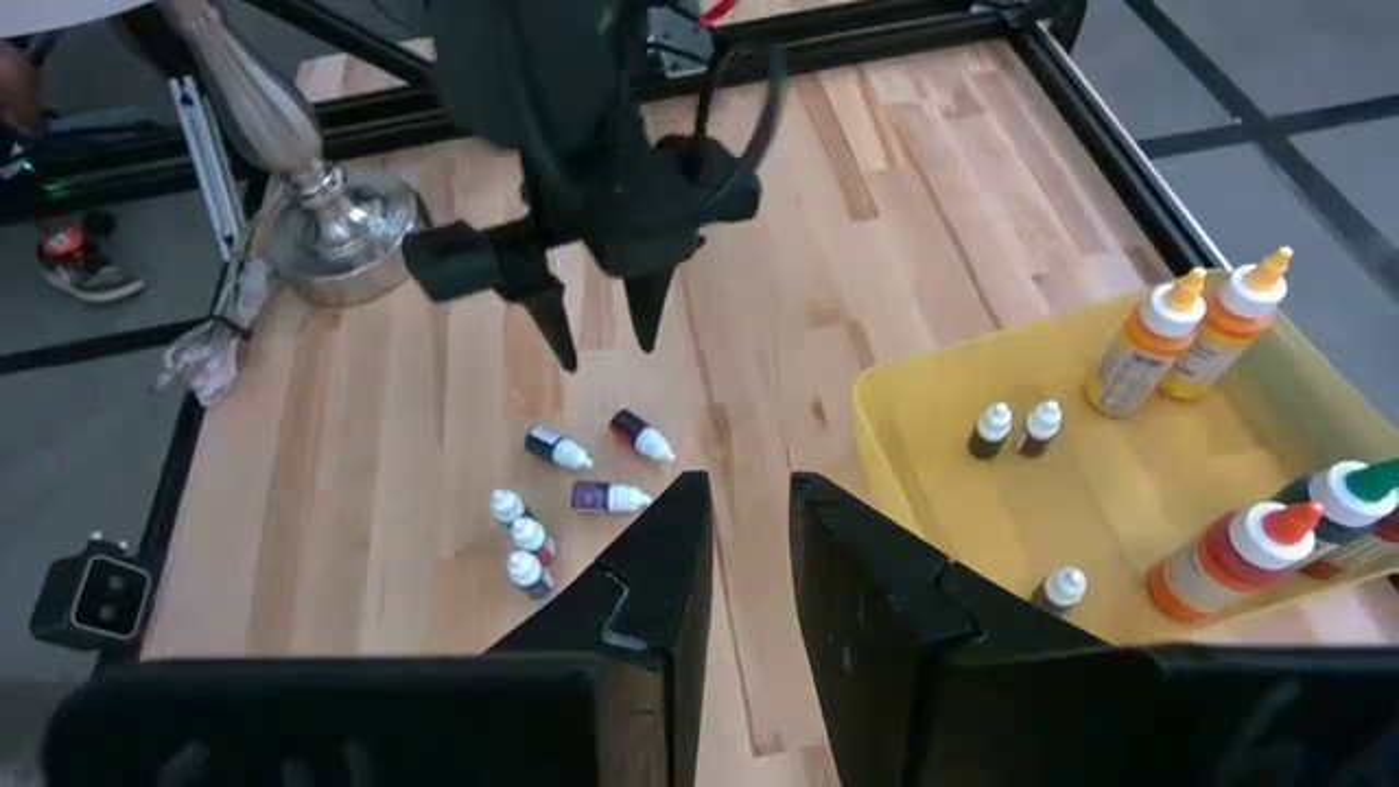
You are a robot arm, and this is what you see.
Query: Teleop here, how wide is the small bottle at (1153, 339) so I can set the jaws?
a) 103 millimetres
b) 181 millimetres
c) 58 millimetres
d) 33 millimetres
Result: d
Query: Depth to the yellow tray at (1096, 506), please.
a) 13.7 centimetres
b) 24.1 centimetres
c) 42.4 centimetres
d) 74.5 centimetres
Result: c
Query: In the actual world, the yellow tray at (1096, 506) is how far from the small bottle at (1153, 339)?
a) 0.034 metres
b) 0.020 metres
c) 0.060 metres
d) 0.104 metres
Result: d
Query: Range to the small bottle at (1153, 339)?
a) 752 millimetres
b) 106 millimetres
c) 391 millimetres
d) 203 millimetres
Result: c
